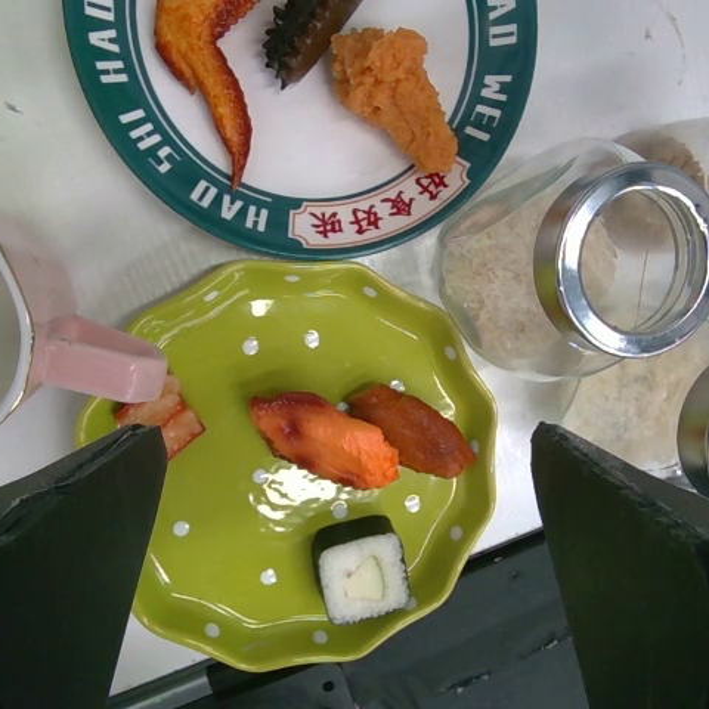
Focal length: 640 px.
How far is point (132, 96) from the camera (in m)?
0.263
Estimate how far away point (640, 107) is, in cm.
32.7
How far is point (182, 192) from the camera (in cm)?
26.8
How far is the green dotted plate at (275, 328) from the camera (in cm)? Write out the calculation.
Physical size ~ 18.9 cm
Edge pixels: (310, 265), (316, 661)
Size in pixels = sqrt((316 - 310)**2 + (661 - 265)**2) = 396 px
Distance = focal length * physical size / size in pixels = 640 * 18.9 / 396 = 30.5 cm
